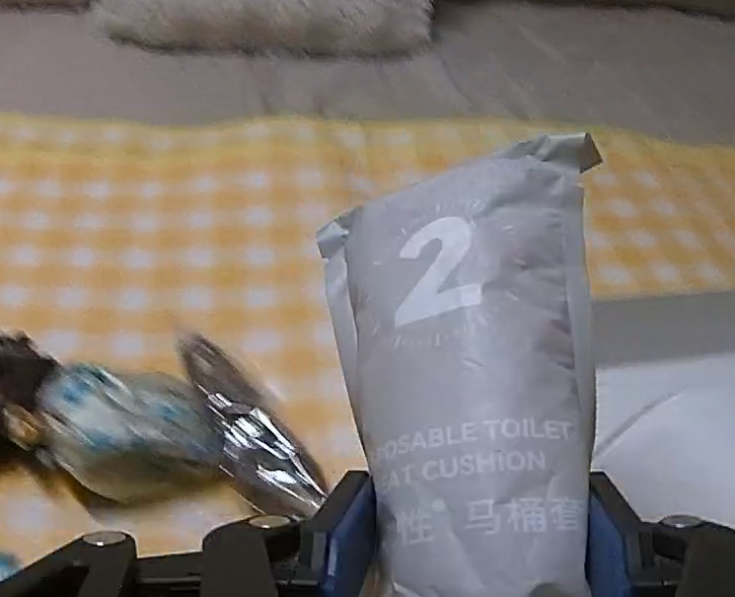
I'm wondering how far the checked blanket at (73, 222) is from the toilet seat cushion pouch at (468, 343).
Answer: Just about 420 millimeters.
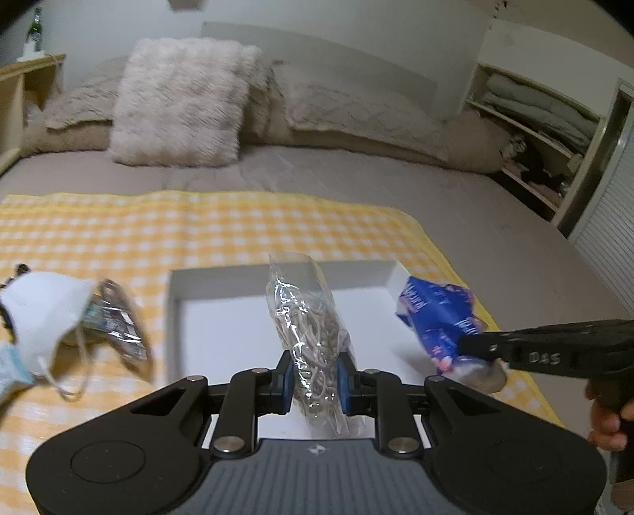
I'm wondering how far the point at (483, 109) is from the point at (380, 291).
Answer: Just about 1496 millimeters.
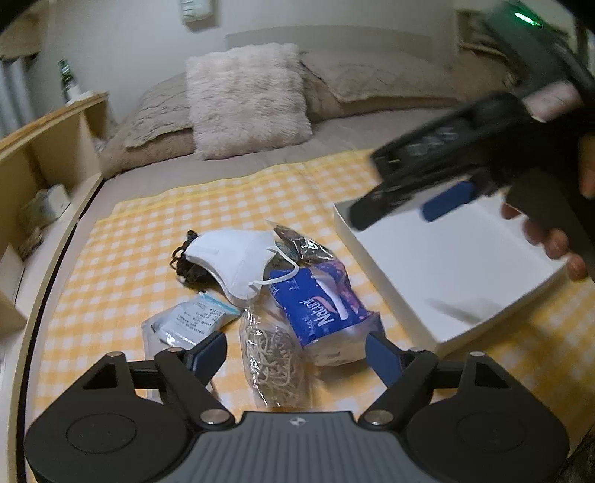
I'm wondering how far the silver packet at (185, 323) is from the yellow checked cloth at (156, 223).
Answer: Just about 311 millimeters.
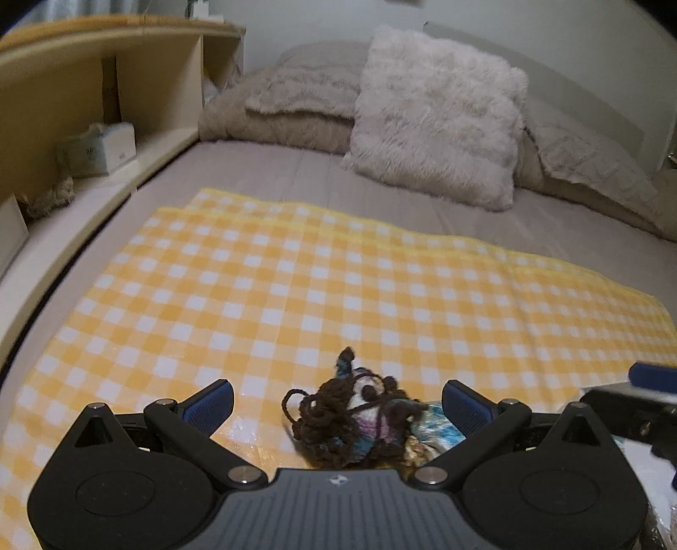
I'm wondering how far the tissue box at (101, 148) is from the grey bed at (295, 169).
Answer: Just about 373 millimeters.
